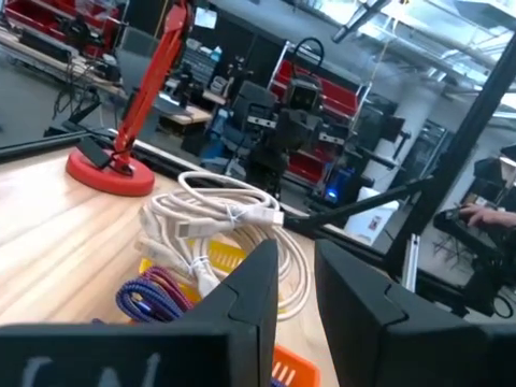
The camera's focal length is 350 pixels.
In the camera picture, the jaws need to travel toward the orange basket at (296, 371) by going down.
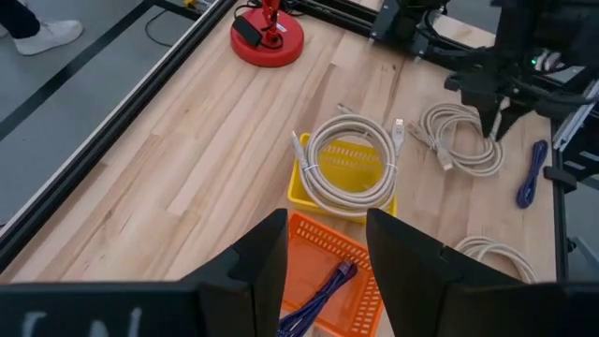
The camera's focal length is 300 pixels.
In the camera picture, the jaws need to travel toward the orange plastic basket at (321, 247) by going down.
